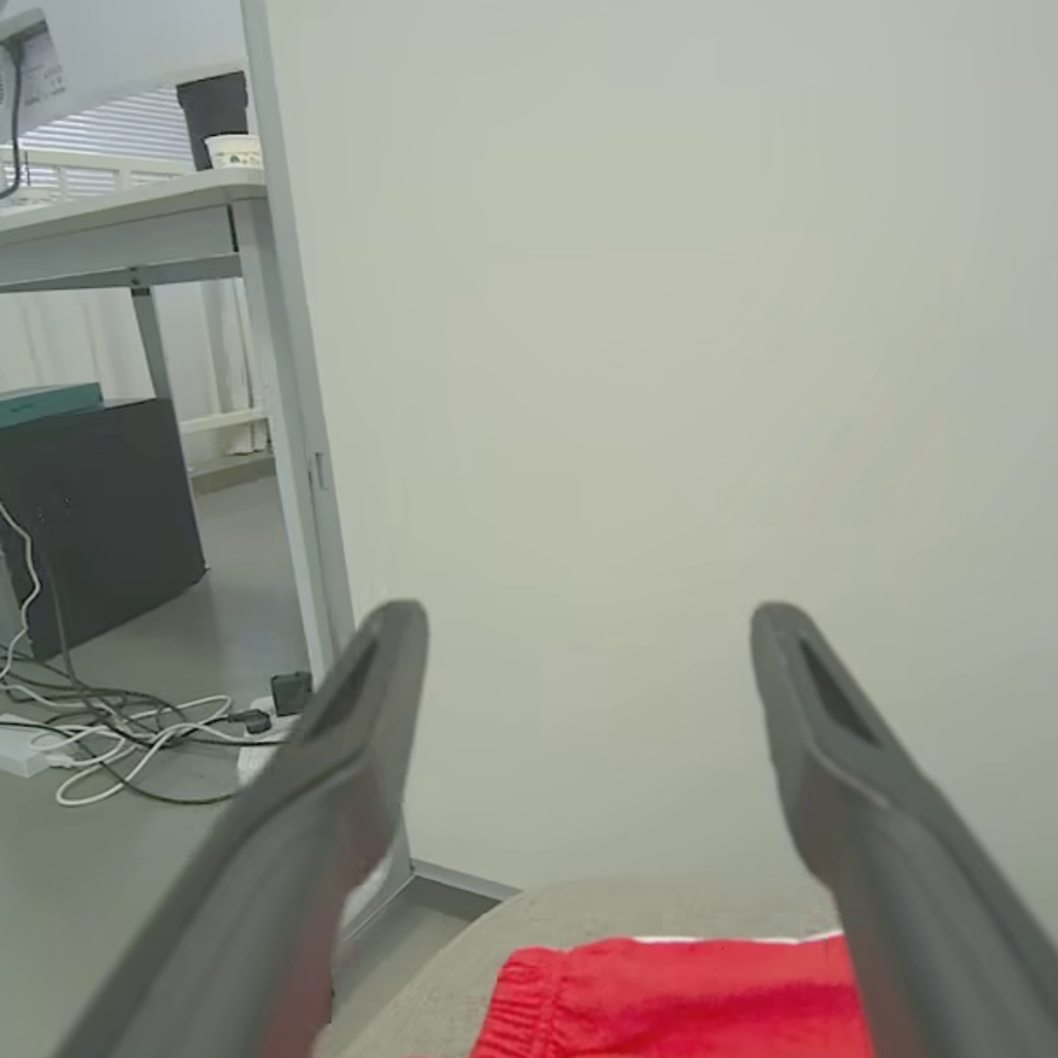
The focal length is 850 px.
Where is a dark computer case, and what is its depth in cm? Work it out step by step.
Location: (90, 485)
Opposite edges: (41, 420), (90, 637)
Size in the image = √((90 - 41)² + (637 - 420)²) = 222 px
Physical size ≈ 42.8 cm
Depth = focal length × physical size / size in the image = 850 × 42.8 / 222 = 163.9 cm
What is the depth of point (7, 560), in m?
1.502
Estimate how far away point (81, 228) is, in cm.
96.5
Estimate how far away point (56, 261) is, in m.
1.066
